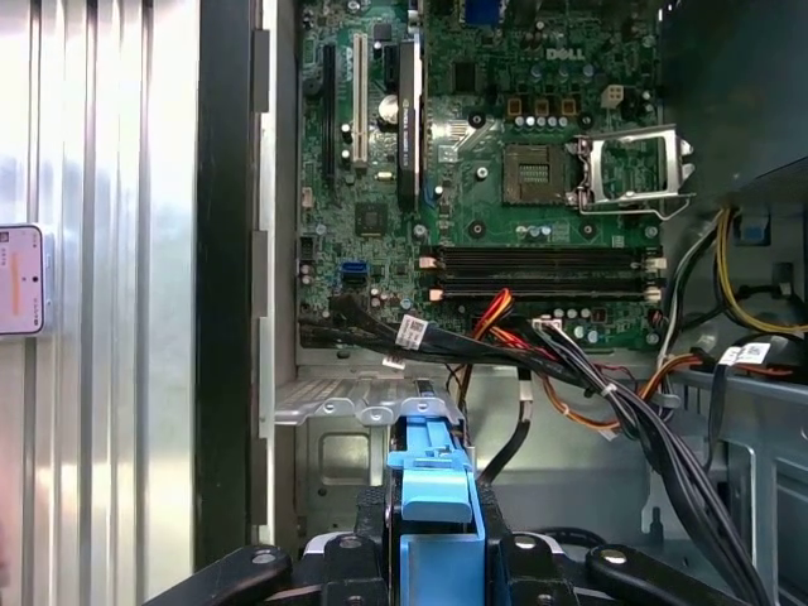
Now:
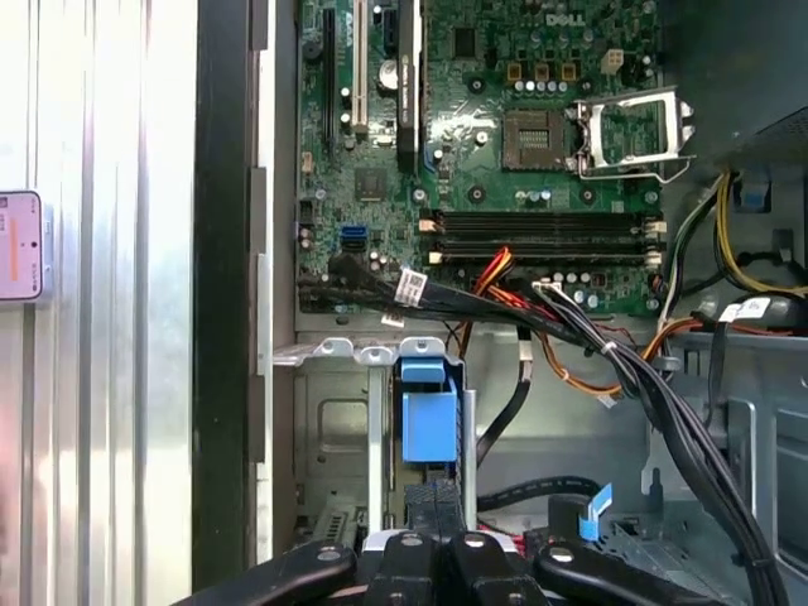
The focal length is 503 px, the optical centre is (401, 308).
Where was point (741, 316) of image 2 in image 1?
[741, 360]
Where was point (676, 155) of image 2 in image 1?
[675, 193]
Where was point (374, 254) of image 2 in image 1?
[375, 290]
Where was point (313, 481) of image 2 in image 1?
[315, 514]
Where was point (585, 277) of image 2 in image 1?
[585, 312]
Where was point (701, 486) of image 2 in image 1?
[700, 535]
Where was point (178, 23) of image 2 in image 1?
[179, 56]
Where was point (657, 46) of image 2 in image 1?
[656, 80]
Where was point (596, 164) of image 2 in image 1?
[596, 200]
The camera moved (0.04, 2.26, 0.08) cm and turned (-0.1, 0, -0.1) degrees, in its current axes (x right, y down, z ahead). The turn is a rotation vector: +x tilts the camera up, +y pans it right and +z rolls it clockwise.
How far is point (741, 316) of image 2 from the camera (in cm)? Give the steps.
In image 1: (741, 360)
Lens distortion: small
Without the rotation = (741, 360) rotated by (0.1, 0, 0.1) degrees = (741, 360)
Shift in y = 360 − 316 = 44 px
Pixels from centre = 360 − 308 = 52 px
Depth = (focal length × move down − pixels from centre × move ahead) / shift = (503 × 2.26 − 52 × 0.08) / 44 = (1136.78 − 4.16) / 44 = 1132.62 / 44 = 25.7 cm
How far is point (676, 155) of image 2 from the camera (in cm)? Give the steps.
In image 1: (675, 193)
Lens distortion: small
Without the rotation = (675, 193) rotated by (0.1, 0, 0.1) degrees = (675, 193)
Shift in y = 193 − 155 = 38 px
Pixels from centre = 193 − 308 = -115 px
Depth = (focal length × move down − pixels from centre × move ahead) / shift = (503 × 2.26 − (-115) × 0.08) / 38 = (1136.78 − (-9.2)) / 38 = 1145.98 / 38 = 30.2 cm
